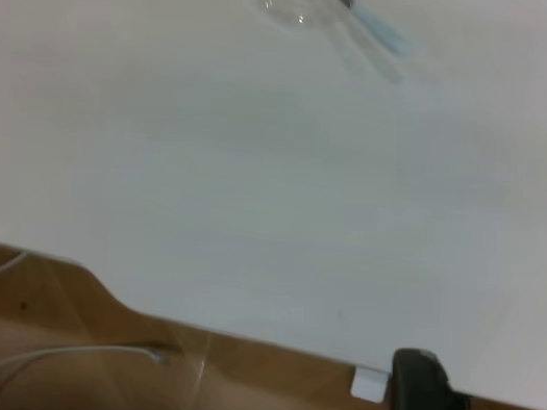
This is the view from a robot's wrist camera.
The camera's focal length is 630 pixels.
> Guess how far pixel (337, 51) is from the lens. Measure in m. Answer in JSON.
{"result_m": 0.500}
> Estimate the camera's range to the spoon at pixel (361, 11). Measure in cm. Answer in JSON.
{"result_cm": 51.0}
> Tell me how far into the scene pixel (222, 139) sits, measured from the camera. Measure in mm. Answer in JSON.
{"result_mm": 479}
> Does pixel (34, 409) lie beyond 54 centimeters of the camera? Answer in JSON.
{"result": true}
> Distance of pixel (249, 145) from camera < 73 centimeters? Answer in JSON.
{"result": true}
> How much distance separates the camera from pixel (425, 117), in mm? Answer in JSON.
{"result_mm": 485}
